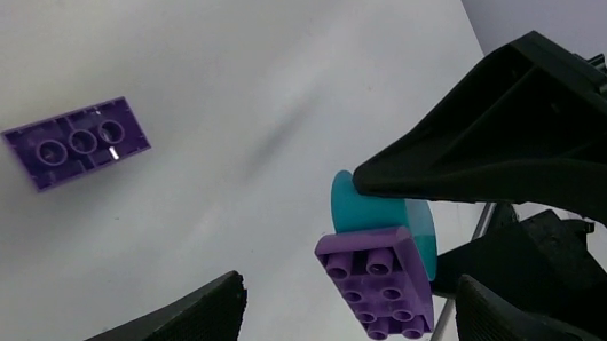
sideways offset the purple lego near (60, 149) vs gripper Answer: Probably 150 mm to the left.
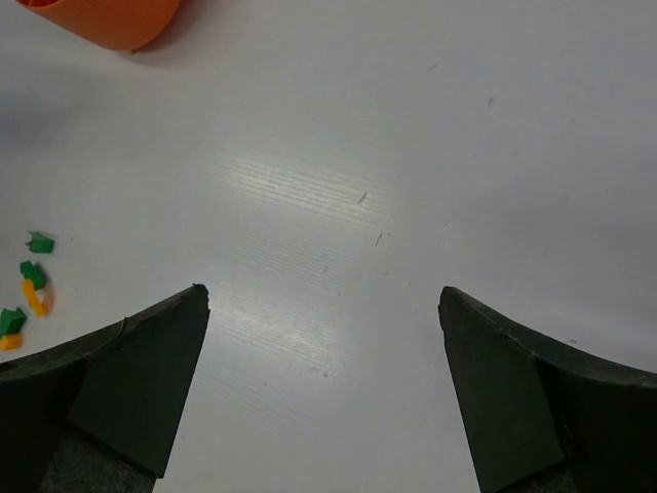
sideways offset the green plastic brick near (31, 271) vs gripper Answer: Probably 335 mm to the left.
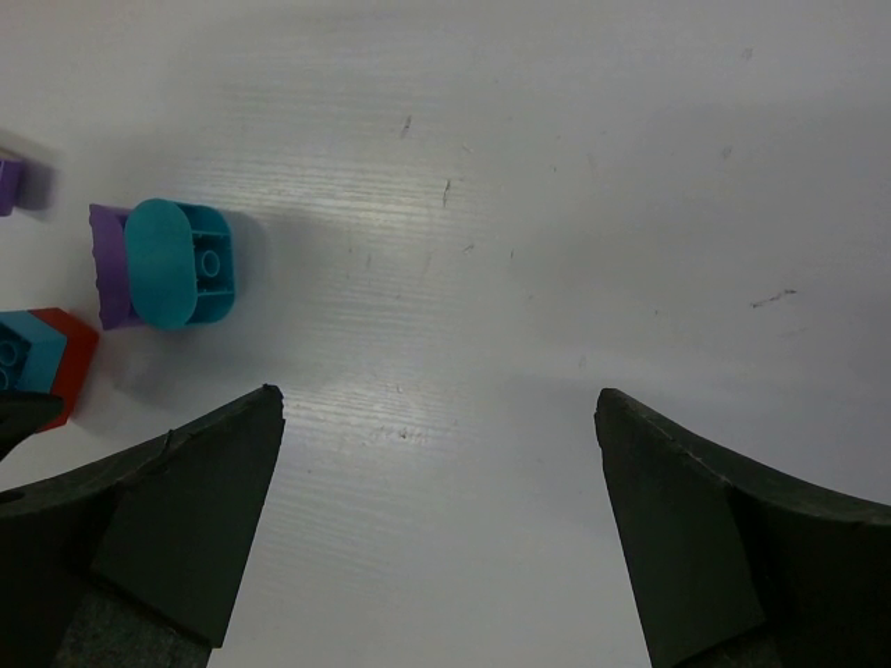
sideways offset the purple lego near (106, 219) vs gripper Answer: Probably 168 mm to the left.
